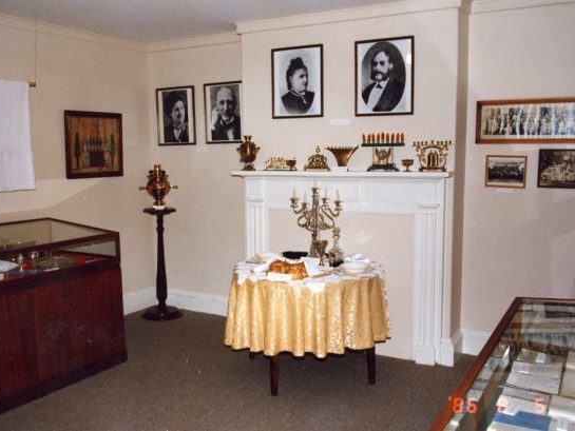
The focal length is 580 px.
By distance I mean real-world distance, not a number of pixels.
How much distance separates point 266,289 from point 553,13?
2.76 meters

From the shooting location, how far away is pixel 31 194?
4.74 m

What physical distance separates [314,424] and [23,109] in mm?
3262

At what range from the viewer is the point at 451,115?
421cm

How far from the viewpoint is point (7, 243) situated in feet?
12.7

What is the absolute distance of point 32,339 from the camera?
3.78 m

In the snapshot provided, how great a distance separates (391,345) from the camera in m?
4.56

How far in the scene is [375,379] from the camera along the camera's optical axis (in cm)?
406

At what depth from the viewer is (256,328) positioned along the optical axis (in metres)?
3.76

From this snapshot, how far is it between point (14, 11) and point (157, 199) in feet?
6.47

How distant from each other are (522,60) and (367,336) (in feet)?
7.49

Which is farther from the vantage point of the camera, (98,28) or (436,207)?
(98,28)

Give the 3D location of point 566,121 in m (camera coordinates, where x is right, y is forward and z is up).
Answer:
(1.96, 4.11, 0.66)

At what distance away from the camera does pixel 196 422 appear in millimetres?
3506

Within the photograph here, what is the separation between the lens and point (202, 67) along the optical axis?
5.52 metres

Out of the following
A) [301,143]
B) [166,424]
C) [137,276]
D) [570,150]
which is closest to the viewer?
[166,424]

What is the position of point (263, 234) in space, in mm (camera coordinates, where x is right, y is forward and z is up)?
(-211, 5009, -165)

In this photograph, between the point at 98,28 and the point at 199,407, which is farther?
the point at 98,28

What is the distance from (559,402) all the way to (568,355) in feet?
1.22

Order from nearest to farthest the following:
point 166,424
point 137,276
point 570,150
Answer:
point 166,424, point 570,150, point 137,276

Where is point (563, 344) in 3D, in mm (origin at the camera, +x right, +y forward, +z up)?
(1138, 2395, -530)

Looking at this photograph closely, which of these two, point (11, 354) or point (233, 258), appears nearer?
point (11, 354)

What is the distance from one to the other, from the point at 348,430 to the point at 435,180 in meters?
1.87
